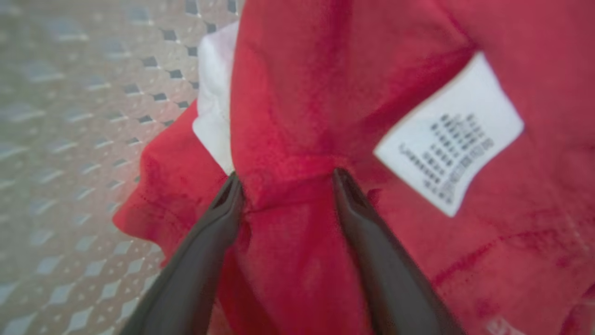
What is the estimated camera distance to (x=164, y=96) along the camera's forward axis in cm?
11.3

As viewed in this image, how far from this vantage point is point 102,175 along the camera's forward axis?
0.106 metres

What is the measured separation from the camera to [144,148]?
11.9 centimetres

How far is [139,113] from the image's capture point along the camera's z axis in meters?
0.107

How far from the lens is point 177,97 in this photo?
12.1cm

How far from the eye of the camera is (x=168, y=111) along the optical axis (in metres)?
0.122

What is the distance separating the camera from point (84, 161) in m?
0.094

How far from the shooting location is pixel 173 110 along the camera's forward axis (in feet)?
0.411

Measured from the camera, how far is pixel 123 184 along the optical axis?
120 mm

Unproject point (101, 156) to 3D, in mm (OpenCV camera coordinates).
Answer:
(-90, -2, 101)
